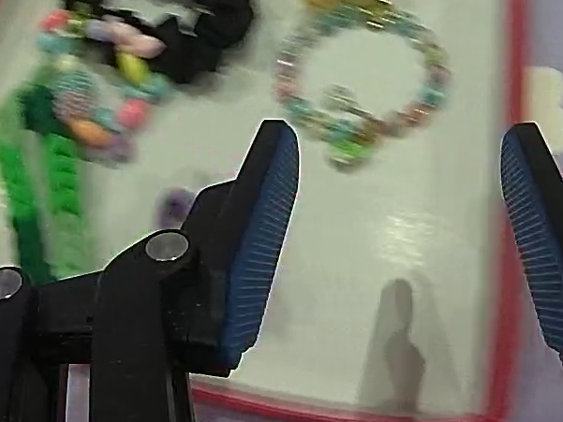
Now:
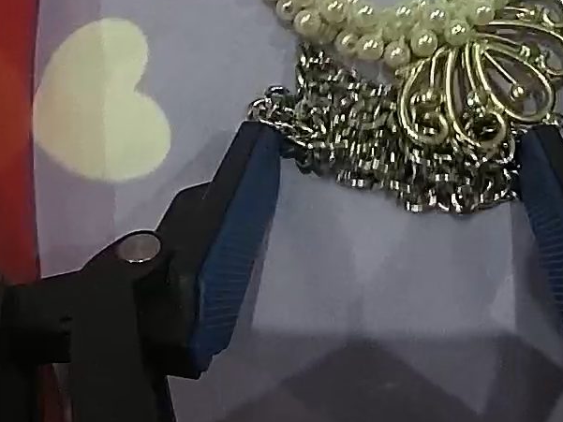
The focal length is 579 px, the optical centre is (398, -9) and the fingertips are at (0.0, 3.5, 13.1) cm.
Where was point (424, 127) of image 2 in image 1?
out of view
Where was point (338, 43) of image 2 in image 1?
out of view
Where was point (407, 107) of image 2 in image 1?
out of view
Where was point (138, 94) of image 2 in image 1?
[561, 109]
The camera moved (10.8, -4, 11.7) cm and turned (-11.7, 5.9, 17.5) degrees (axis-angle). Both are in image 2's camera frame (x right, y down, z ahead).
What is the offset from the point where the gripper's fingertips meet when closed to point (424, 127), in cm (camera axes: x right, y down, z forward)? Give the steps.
Match in image 1: out of view, so can't triangulate
Estimated depth ≈ 12.1 cm
Right of the camera = (x - centre x) · depth / focal length = (424 - 398) · 12.1 / 579 = 0.5 cm
Down from the camera = (y - centre y) · depth / focal length = (127 - (-9)) · 12.1 / 579 = 2.8 cm
Offset = (right, down, depth) - fingertips = (0.5, 2.8, 12.1) - (0.0, 3.5, 13.1) = (0.5, -0.7, -1.0) cm
Is that point where the fingertips would close? yes
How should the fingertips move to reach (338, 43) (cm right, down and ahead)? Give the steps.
Match in image 1: out of view, so can't triangulate
Estimated depth ≈ 12.9 cm
Right of the camera = (x - centre x) · depth / focal length = (338 - 398) · 12.9 / 579 = -1.3 cm
Down from the camera = (y - centre y) · depth / focal length = (43 - (-9)) · 12.9 / 579 = 1.2 cm
Offset = (right, down, depth) - fingertips = (-1.3, 1.2, 12.9) - (0.0, 3.5, 13.1) = (-1.3, -2.3, -0.2) cm
Is that point where the fingertips would close? no
